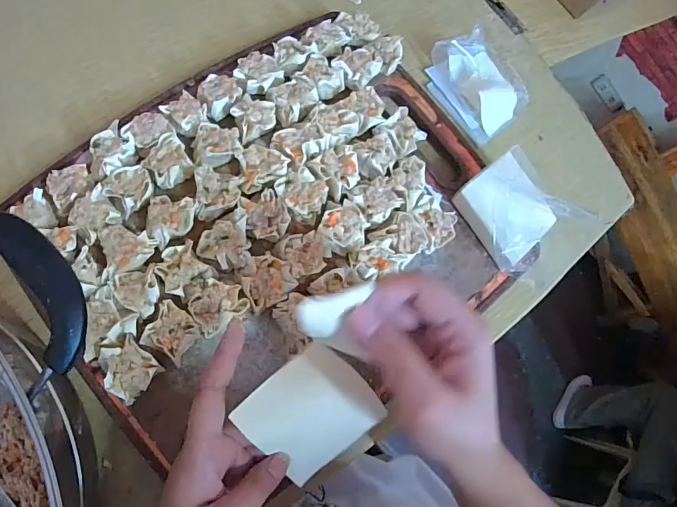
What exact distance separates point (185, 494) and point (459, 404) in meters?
0.157

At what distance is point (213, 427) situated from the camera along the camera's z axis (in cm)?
24.6

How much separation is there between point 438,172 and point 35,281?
340 millimetres

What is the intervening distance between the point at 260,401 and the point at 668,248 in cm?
167.4

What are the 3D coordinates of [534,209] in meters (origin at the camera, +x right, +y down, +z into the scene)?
(0.176, -0.045, 0.403)

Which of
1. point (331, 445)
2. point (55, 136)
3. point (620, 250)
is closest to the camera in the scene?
point (331, 445)

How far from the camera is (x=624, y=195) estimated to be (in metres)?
0.505

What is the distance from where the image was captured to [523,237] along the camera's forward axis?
0.393 m

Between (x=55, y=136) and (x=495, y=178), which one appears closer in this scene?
(x=55, y=136)

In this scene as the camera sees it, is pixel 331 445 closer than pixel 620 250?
Yes

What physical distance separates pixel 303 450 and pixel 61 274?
18.3cm

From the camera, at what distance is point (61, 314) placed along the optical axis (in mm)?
177

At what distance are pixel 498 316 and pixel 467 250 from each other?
0.219 ft

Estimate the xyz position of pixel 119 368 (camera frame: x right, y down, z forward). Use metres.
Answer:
(-0.141, 0.071, 0.276)

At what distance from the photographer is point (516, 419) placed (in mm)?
1545

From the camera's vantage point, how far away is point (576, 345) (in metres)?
1.635

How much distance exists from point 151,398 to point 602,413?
158.9 centimetres

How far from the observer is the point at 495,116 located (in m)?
0.456

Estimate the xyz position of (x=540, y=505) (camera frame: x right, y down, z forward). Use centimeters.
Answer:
(15.4, 17.2, 28.7)

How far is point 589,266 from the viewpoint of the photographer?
1.650m

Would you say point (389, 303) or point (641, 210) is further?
point (641, 210)

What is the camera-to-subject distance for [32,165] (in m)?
0.322

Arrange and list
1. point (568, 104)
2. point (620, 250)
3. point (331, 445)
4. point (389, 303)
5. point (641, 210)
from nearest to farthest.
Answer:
point (389, 303)
point (331, 445)
point (568, 104)
point (641, 210)
point (620, 250)
